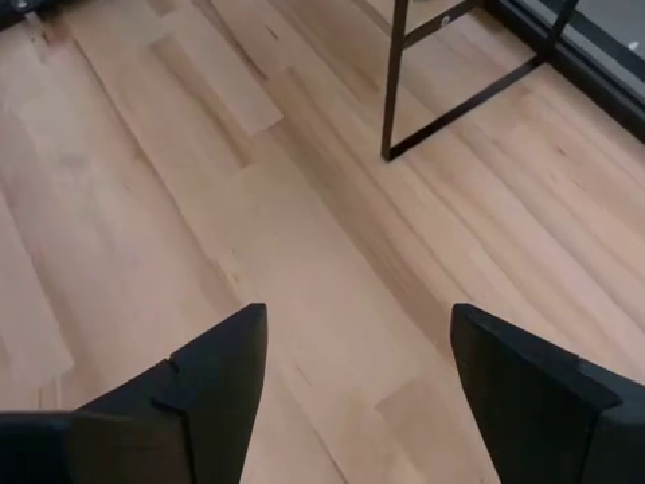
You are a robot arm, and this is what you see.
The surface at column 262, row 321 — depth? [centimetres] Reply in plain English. About 9.9 cm from the camera.
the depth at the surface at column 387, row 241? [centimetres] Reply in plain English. Somewhere near 38.5 cm.
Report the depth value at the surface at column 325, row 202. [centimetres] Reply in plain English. About 40.3 cm from the camera.
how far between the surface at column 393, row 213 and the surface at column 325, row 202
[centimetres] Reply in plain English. 6.2 cm
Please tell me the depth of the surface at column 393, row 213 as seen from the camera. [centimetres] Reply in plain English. It's roughly 39.5 cm from the lens.
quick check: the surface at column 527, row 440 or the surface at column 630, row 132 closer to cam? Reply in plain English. The surface at column 527, row 440 is nearer.
